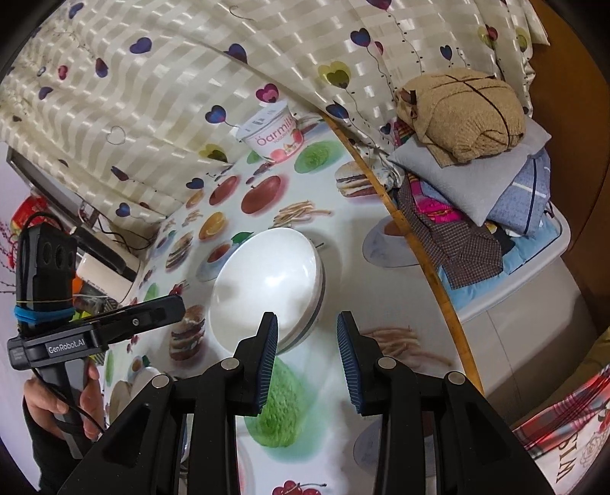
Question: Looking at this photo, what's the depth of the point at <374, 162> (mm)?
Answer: About 520 mm

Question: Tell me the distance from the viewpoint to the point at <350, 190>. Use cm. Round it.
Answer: About 27 cm

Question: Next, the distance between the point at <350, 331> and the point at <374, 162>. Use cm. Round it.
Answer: About 52 cm

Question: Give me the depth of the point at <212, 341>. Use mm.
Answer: About 262 mm

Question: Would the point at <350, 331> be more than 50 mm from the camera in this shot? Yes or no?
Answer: Yes

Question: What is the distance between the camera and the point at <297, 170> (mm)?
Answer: About 360 mm

